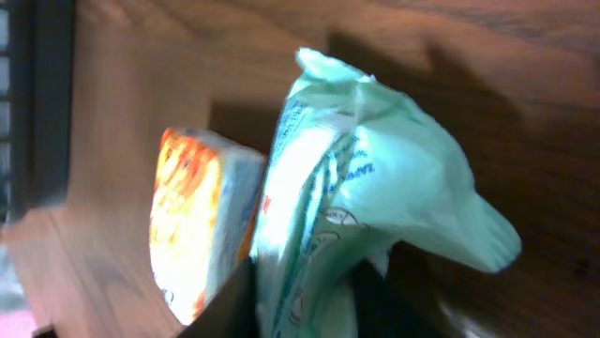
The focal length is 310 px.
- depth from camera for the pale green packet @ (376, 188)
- 0.069 m
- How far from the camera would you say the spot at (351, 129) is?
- 0.070 m
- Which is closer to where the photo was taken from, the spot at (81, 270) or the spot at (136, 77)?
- the spot at (136, 77)
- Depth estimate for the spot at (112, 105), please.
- 0.240 m
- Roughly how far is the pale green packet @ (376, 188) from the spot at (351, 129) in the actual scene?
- 0.015 m
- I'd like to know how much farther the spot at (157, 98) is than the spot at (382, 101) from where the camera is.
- 0.119 m
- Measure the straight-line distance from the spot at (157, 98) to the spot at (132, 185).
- 0.072 m
